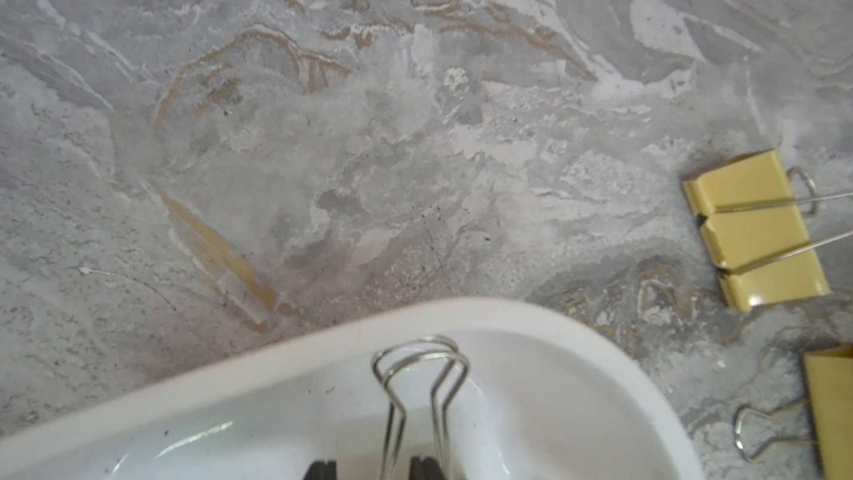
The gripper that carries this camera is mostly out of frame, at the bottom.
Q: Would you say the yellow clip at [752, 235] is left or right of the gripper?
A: right
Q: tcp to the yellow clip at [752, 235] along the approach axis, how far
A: 2.7 in
